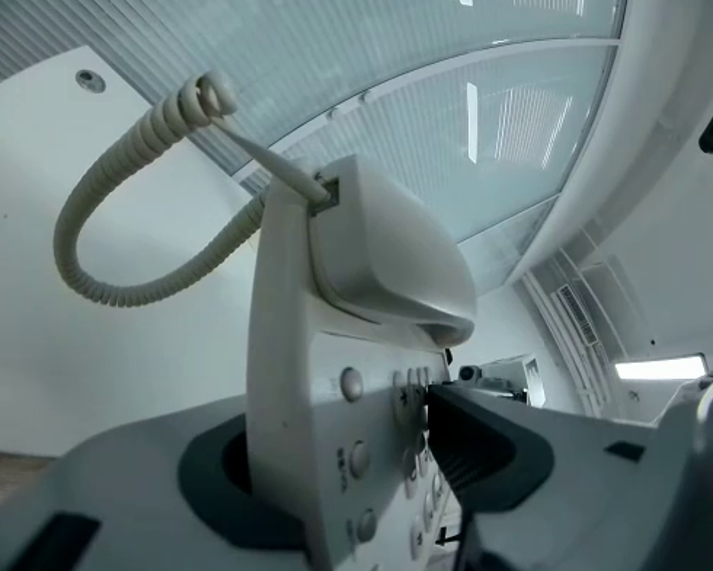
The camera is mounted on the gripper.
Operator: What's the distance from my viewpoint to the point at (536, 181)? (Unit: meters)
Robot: Roughly 0.981 meters from the viewpoint.
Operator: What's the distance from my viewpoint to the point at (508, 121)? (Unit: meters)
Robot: Roughly 0.610 meters from the viewpoint.
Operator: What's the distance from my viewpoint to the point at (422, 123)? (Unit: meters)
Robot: Roughly 0.573 meters from the viewpoint.
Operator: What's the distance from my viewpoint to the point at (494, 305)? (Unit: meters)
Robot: Roughly 2.977 meters from the viewpoint.
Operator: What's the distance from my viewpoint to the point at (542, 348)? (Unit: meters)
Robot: Roughly 2.615 meters from the viewpoint.
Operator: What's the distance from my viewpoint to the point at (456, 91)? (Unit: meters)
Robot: Roughly 0.492 meters from the viewpoint.
